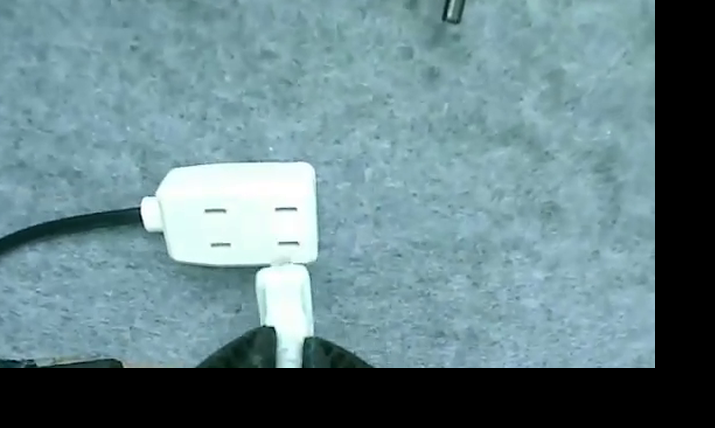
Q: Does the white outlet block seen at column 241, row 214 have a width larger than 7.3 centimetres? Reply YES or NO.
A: NO
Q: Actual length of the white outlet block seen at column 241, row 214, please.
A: Around 5.6 centimetres
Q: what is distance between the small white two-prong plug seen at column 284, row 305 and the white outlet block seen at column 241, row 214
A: Around 3.5 centimetres
